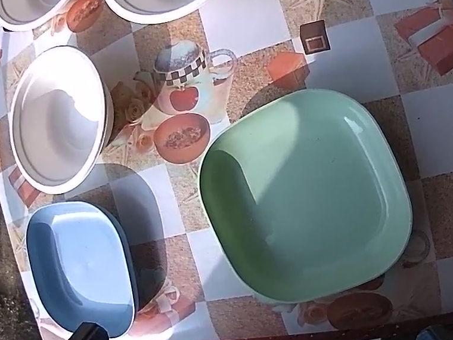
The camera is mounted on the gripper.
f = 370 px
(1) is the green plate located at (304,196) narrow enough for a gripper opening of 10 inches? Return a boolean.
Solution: True
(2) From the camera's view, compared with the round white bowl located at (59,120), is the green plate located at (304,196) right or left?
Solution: Right.
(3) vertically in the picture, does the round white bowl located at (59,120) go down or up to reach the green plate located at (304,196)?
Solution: Down.
